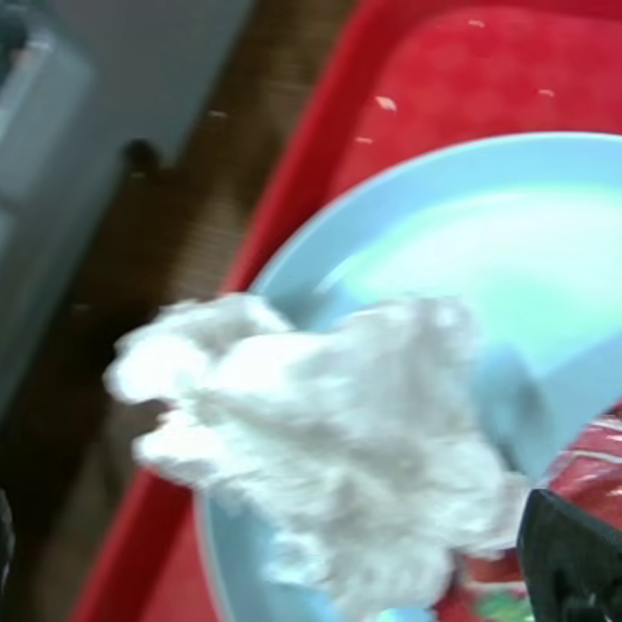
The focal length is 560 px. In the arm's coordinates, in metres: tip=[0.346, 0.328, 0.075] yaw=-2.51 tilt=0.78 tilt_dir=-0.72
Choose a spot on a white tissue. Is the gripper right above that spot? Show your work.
White tissue: pixel (317, 429)
Where the gripper would land: (299, 512)
Error right in the image ≈ 0.006 m
Error up in the image ≈ 0.018 m
Image right, in the arm's axes = (cos(yaw), sin(yaw)) = (cos(-2.51), sin(-2.51)) = (-0.807, -0.590)
Image up, in the arm's axes = (-sin(yaw), cos(yaw)) = (0.590, -0.807)
Move = error right × image right + error up × image up = 0.006 × (-0.807, -0.590) + 0.018 × (0.590, -0.807) = (0.006, -0.018) m
Goal = tip + move = (0.346, 0.328) + (0.006, -0.018) = (0.352, 0.310) m
Distance to move = √(0.006² + (-0.018)²) = 0.019 m
Lined up (within 0.02 m)? 0.019 < 0.02, so yes
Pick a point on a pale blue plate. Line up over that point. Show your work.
Pale blue plate: pixel (612, 242)
Where the gripper would land: (299, 512)
Error right in the image ≈ 0.089 m
Error up in the image ≈ 0.074 m
Image right, in the arm's axes = (cos(yaw), sin(yaw)) = (cos(-2.51), sin(-2.51)) = (-0.807, -0.590)
Image up, in the arm's axes = (-sin(yaw), cos(yaw)) = (0.590, -0.807)
Move = error right × image right + error up × image up = 0.089 × (-0.807, -0.590) + 0.074 × (0.590, -0.807) = (-0.028, -0.112) m
Goal = tip + move = (0.346, 0.328) + (-0.028, -0.112) = (0.318, 0.216) m
Distance to move = √((-0.028)² + (-0.112)²) = 0.115 m
Already lined up (within 0.02 m)? 0.115 ≥ 0.02, so no
